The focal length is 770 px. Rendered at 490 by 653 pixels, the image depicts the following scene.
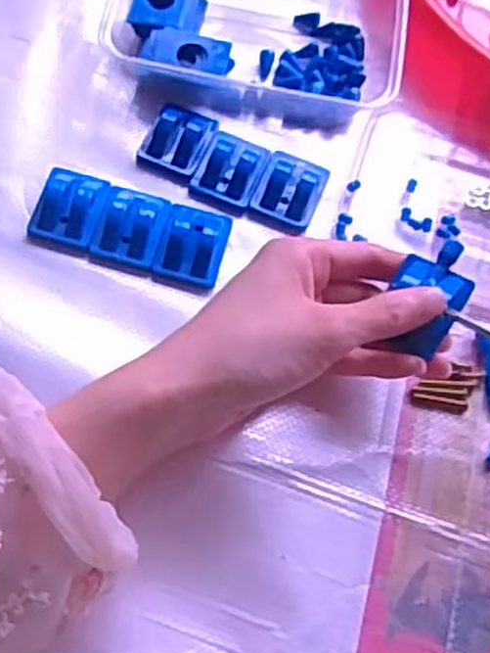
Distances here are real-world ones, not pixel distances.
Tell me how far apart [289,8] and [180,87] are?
10.5cm

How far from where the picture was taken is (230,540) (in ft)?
1.12

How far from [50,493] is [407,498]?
0.577ft

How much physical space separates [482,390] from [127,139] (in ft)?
0.77

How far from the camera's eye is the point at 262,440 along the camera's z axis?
1.196 feet

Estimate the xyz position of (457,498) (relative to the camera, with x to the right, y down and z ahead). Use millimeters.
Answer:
(98, 81, 369)

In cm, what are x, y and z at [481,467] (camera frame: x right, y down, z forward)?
(11.2, 6.8, 37.9)

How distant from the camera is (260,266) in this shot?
0.34 m

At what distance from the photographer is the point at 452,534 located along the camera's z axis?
1.178 feet

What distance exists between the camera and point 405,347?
1.162 ft

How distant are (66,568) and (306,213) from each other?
0.761 feet

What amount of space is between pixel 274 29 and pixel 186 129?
0.354ft

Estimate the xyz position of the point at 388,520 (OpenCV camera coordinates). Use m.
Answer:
(0.065, 0.089, 0.359)

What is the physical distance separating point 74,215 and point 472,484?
238mm

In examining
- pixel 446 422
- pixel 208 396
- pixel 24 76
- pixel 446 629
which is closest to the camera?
pixel 208 396

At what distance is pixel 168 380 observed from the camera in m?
0.30

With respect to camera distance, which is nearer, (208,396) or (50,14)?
(208,396)

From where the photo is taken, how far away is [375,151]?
1.480ft

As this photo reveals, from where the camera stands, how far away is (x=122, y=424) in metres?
0.29

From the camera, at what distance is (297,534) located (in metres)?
0.35

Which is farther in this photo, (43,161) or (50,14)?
(50,14)

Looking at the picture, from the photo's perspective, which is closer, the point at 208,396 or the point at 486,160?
the point at 208,396

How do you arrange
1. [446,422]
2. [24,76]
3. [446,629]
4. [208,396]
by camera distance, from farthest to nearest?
[24,76]
[446,422]
[446,629]
[208,396]
